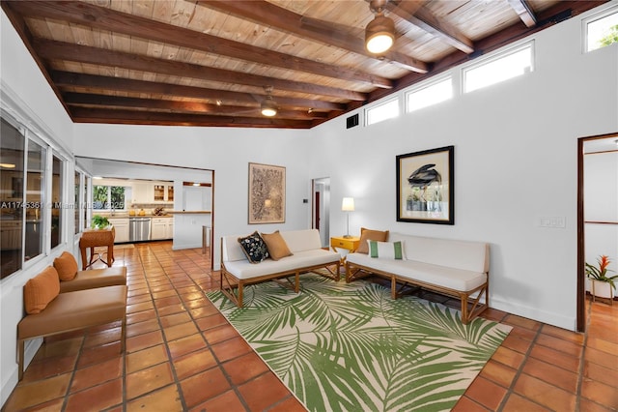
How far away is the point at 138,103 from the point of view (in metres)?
3.90

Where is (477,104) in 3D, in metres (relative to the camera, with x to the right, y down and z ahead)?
(2.18, -1.30, 3.32)

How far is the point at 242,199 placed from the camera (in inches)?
209

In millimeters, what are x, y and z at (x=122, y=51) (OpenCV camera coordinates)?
(-1986, -1637, 2734)

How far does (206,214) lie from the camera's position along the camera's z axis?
7.68 m

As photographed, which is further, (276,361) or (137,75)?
(137,75)

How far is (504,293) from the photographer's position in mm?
3139

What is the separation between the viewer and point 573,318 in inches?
104

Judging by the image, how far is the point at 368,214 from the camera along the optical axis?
4797mm

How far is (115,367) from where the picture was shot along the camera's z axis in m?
2.07

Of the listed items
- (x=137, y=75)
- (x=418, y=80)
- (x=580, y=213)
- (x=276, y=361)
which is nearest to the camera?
(x=276, y=361)

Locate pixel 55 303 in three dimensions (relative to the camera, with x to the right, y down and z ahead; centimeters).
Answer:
(-222, 85, 225)

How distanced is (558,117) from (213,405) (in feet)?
13.4

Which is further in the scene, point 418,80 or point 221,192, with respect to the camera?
point 221,192

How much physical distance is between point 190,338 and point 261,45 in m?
3.14

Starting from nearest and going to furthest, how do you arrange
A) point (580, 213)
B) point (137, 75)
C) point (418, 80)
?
point (580, 213) < point (137, 75) < point (418, 80)

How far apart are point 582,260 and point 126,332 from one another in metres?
4.74

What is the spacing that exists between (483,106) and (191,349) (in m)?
4.26

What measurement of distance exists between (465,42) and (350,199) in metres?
2.78

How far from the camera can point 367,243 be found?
427 centimetres

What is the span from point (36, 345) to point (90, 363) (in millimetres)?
629

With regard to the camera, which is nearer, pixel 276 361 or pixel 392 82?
pixel 276 361

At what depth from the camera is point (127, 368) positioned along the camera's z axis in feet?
6.73
